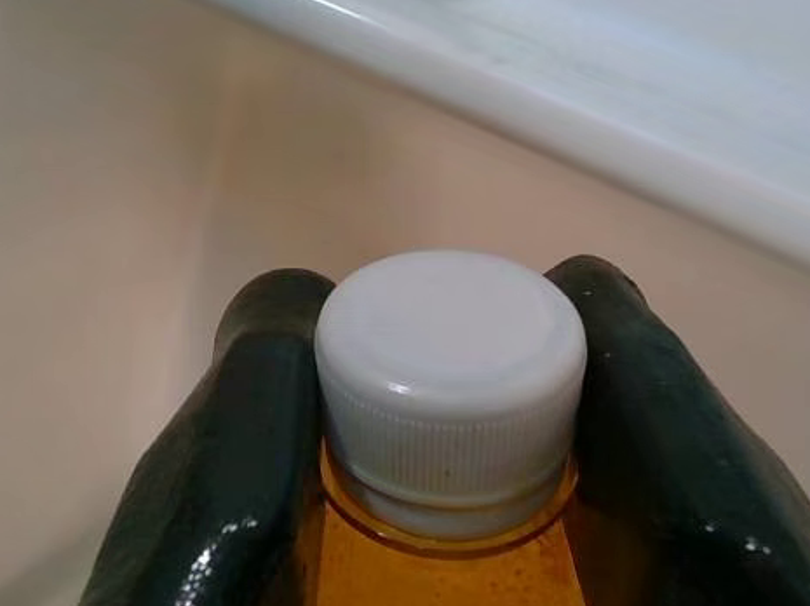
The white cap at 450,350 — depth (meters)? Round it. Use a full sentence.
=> Seen from the camera, the white cap at 450,350 lies at a depth of 0.07 m.
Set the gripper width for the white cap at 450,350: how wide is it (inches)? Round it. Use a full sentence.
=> The width across the white cap at 450,350 works out to 1 in.
